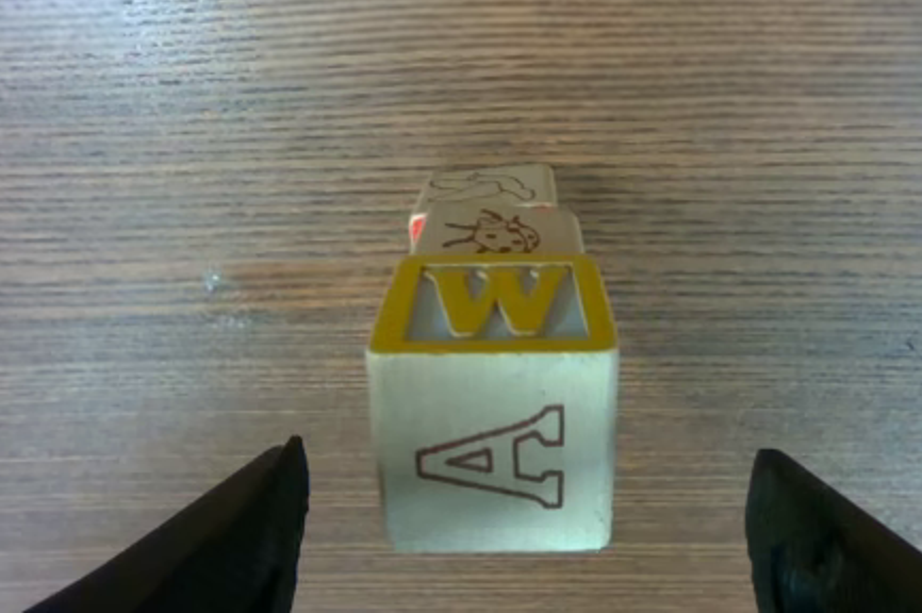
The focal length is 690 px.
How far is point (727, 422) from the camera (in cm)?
19.0
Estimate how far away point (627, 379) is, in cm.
18.5
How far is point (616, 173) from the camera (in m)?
0.17
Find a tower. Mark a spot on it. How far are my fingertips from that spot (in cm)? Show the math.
Where the fingertips would meet: at (524, 481), depth ≈ 9.5 cm
Tower: at (488, 411), depth ≈ 8.4 cm
Forward = object depth - fingertip depth = 8.4 - 9.5 = -1.1 cm
Right of the fingertips ≈ -0.4 cm
Down from the fingertips ≈ -1.3 cm
Total distance = √(forward² + right² + down²) = √((-1.1)² + (-0.4)² + (-1.3)²) = 1.7 cm
